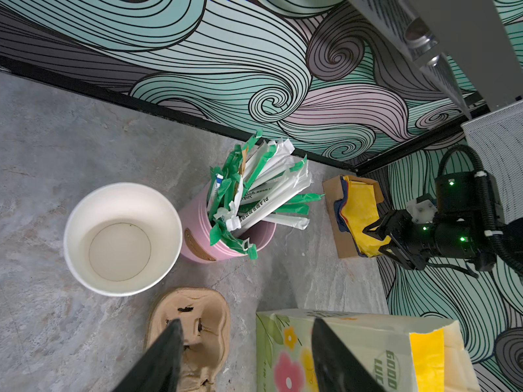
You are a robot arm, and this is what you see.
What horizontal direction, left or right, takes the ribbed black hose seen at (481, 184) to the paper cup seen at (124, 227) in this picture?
Left

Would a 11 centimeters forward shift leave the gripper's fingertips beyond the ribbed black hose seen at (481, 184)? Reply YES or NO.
NO

